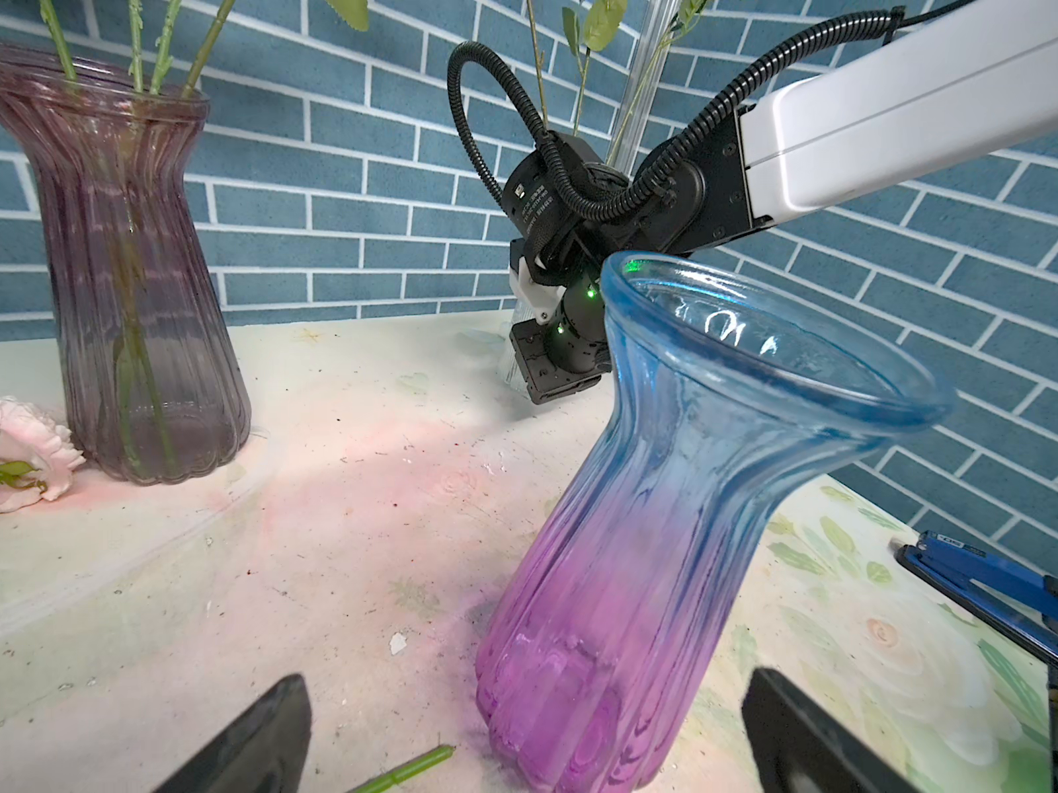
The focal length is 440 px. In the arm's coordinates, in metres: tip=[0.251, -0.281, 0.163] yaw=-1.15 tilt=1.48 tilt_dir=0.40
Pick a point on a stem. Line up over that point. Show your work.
Stem: pixel (430, 758)
Going straight down, the gripper lands: below the image
Gap right in the image ≈ -0.007 m
Gap up in the image ≈ 0.049 m
Image right, in the arm's axes = (cos(yaw), sin(yaw)) = (cos(-1.15), sin(-1.15)) = (0.408, -0.913)
Image up, in the arm's axes = (-sin(yaw), cos(yaw)) = (0.913, 0.408)
Move = gap right × image right + gap up × image up = -0.007 × (0.408, -0.913) + 0.049 × (0.913, 0.408) = (0.042, 0.026) m
Target = tip + move = (0.251, -0.281) + (0.042, 0.026) = (0.293, -0.255) m
Distance to move = √(0.042² + 0.026²) = 0.049 m
Lined up before moving (within 0.02 m)? 0.049 ≥ 0.02, so no
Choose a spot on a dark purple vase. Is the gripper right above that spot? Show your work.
Dark purple vase: pixel (153, 384)
Going straight down, the gripper lands: below the image
Gap right in the image ≈ -0.219 m
Gap up in the image ≈ 0.194 m
Image right, in the arm's axes = (cos(yaw), sin(yaw)) = (cos(-1.15), sin(-1.15)) = (0.408, -0.913)
Image up, in the arm's axes = (-sin(yaw), cos(yaw)) = (0.913, 0.408)
Move = gap right × image right + gap up × image up = -0.219 × (0.408, -0.913) + 0.194 × (0.913, 0.408) = (0.088, 0.279) m
Target = tip + move = (0.251, -0.281) + (0.088, 0.279) = (0.339, -0.002) m
Distance to move = √(0.088² + 0.279²) = 0.293 m
Lined up (within 0.02 m)? 0.293 ≥ 0.02, so no
